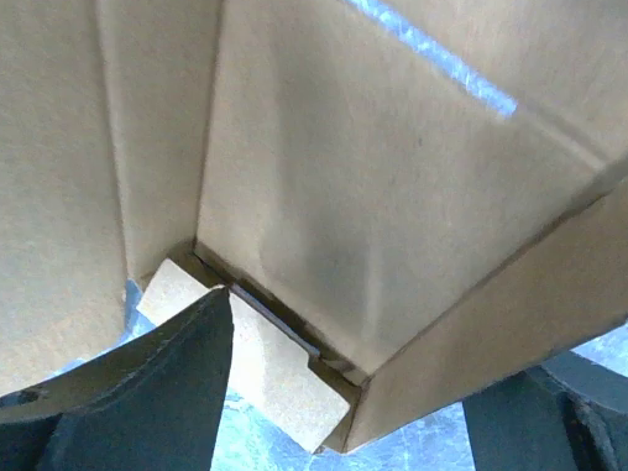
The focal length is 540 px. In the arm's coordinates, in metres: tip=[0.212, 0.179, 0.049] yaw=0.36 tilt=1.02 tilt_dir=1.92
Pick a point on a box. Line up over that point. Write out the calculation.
Box: at (356, 152)
Spot straight below the gripper: (340, 300)
Offset right in the image ≈ 0.003 m
Offset up in the image ≈ 0.031 m
Image right, in the arm's axes = (cos(yaw), sin(yaw)) = (cos(0.36), sin(0.36)) = (0.936, 0.352)
Image up, in the arm's axes = (-sin(yaw), cos(yaw)) = (-0.352, 0.936)
Move = offset right * image right + offset up * image up = 0.003 * (0.936, 0.352) + 0.031 * (-0.352, 0.936) = (-0.008, 0.030) m
Target = tip + move = (0.212, 0.179) + (-0.008, 0.030) = (0.204, 0.209) m
Length of the move = sqrt((-0.008)^2 + 0.030^2) = 0.031 m
Lined up before the move (within 0.02 m)? 0.031 >= 0.02, so no
